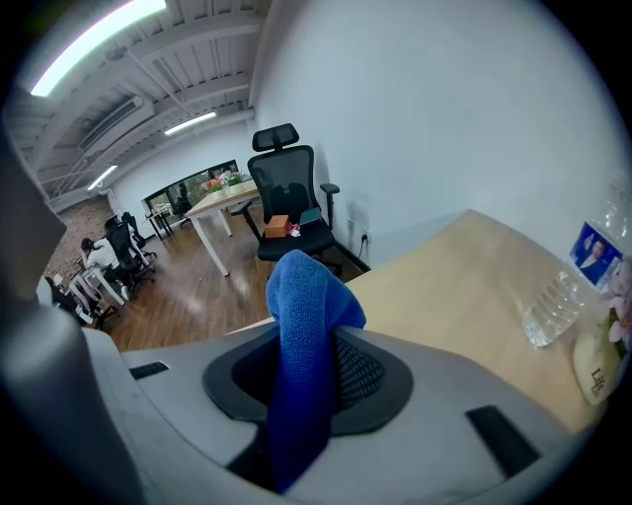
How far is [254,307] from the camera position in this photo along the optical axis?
1.110m

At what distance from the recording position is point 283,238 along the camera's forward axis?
1.004 m

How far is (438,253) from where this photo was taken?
0.231m

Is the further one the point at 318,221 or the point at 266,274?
the point at 266,274

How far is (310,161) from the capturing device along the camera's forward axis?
1.055 m

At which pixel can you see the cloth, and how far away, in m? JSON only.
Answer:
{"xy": [306, 326], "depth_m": 0.086}

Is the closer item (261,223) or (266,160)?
(266,160)

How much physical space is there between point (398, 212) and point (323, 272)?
766mm

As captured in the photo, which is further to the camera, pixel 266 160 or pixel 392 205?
pixel 266 160

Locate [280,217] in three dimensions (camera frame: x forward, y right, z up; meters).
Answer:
(1.128, -0.243, 0.250)

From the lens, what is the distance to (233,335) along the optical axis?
0.236ft

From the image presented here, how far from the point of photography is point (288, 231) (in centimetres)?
105.5

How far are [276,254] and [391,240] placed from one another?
0.697 m

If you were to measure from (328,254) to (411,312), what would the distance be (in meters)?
1.303

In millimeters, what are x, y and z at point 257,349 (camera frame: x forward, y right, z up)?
(66, -28, -52)

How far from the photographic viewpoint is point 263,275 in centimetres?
139.3

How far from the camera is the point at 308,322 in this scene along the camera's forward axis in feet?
0.287

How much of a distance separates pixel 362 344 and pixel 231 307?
4.429 feet
